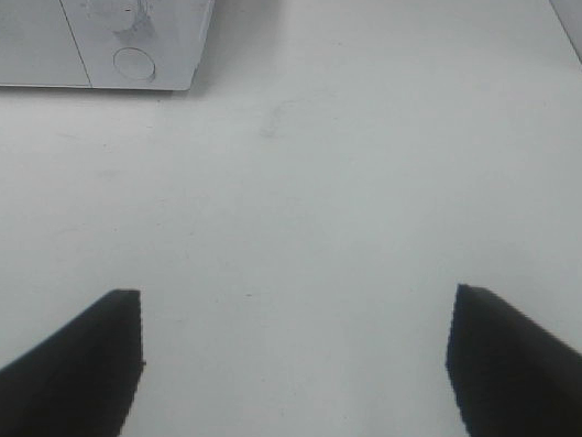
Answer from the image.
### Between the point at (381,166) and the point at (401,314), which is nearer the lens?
The point at (401,314) is the nearer one.

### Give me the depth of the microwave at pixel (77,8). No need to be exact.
45 cm.

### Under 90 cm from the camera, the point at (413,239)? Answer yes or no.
Yes

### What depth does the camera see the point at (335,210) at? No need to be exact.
45 cm or so.

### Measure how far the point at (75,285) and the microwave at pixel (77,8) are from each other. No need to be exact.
The distance is about 23 cm.

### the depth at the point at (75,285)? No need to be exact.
41 cm.

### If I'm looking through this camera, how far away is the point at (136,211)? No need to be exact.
It's about 45 cm away.

